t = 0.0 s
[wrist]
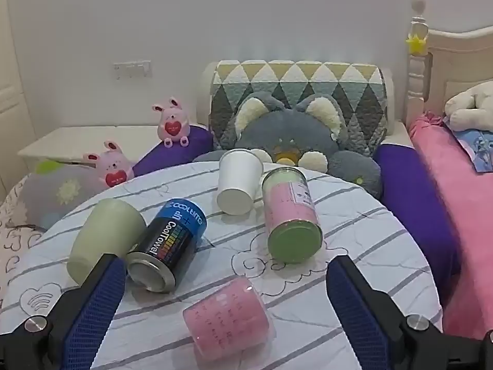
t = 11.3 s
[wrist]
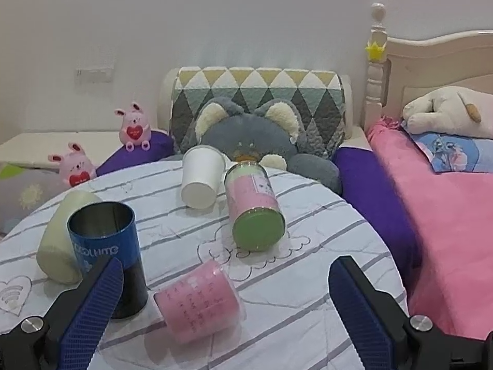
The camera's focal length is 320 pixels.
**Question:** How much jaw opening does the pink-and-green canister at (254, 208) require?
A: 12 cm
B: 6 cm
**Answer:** B

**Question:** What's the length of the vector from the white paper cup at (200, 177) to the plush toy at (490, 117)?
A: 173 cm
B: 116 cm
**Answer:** B

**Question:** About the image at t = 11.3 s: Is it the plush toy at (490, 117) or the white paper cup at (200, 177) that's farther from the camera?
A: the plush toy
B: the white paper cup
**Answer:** A

